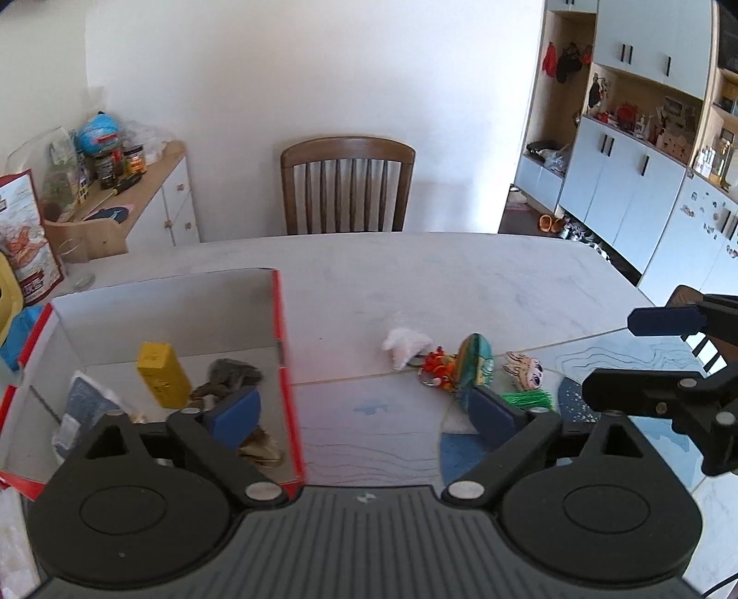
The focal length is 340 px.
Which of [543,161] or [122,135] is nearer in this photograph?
[122,135]

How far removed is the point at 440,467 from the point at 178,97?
3.889ft

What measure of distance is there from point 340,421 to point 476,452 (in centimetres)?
13.7

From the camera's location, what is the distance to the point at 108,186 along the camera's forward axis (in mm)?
703

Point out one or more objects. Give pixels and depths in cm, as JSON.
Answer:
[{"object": "wooden chair", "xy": [354, 184], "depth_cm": 114.4}, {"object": "yellow carton", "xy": [162, 373], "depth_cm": 27.0}, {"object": "table", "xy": [461, 277], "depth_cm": 52.3}, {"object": "small face-printed pouch", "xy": [524, 369], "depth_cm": 35.0}, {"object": "red-and-white box", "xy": [282, 350], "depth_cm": 25.7}, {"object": "blue-white packet", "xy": [88, 406], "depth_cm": 24.1}]

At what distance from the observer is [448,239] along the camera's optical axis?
60.6 centimetres

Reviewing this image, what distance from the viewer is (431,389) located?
361 millimetres

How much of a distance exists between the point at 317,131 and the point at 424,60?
0.448 meters

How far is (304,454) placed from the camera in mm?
293

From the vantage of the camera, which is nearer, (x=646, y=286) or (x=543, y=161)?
(x=646, y=286)

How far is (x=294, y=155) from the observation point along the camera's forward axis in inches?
38.79

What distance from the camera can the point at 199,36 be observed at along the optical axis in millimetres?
718

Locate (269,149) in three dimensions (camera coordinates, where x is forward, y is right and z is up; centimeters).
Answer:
(104.6, -32.4, 52.9)

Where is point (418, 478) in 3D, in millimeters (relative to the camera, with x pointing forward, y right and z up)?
(282, 47, -154)

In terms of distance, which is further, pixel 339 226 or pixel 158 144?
pixel 339 226

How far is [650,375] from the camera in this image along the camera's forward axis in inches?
3.64

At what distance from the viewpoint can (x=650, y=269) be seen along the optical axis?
1640 millimetres

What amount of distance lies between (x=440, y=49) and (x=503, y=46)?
26.8 cm
